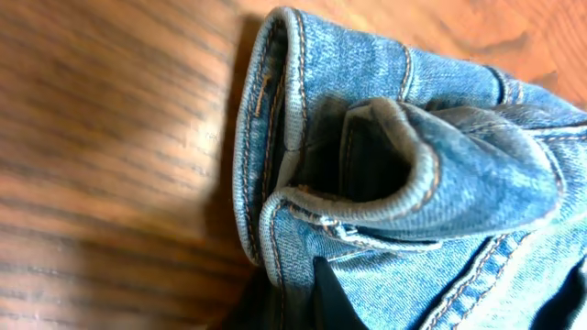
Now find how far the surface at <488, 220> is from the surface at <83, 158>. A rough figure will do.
10 cm.
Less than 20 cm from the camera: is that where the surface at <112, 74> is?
Yes.
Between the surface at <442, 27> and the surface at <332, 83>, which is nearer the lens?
The surface at <332, 83>.
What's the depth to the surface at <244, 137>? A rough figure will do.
8 cm.
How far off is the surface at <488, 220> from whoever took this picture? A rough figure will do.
7 cm.
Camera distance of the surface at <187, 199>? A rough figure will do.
8 cm.
